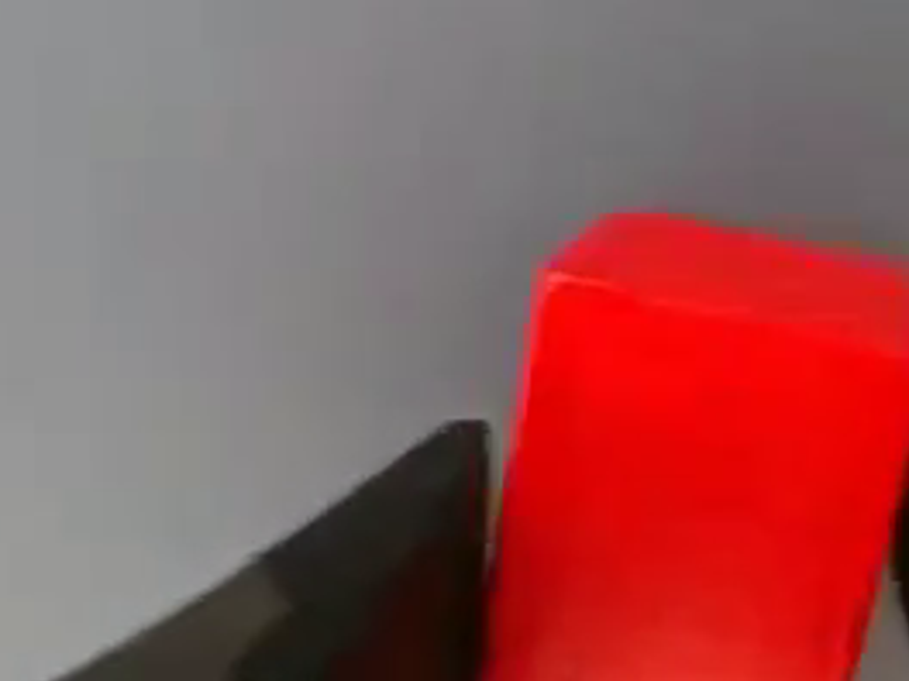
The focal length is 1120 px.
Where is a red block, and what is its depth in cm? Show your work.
Position in the image: (728, 369)
Edge pixels: (497, 546), (866, 612)
Size in pixels = √((866 - 497)² + (612 - 546)²) = 375 px
Actual size ≈ 2.9 cm
Distance = focal length × actual size / size in pixels = 1120 × 2.9 / 375 = 8.7 cm
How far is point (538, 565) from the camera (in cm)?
8.9
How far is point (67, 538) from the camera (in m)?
0.13
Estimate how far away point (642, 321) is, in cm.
8.3
